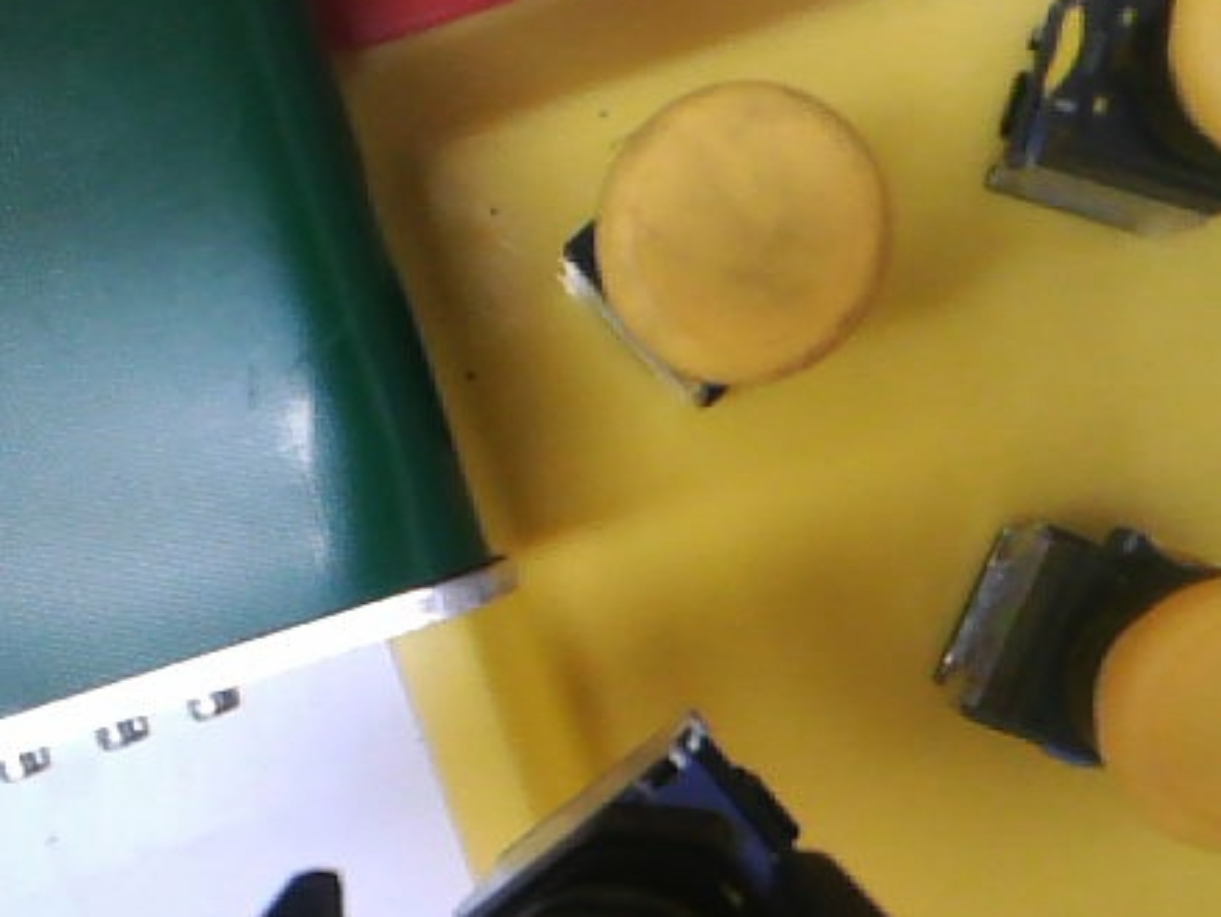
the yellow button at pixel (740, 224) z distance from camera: 7 inches
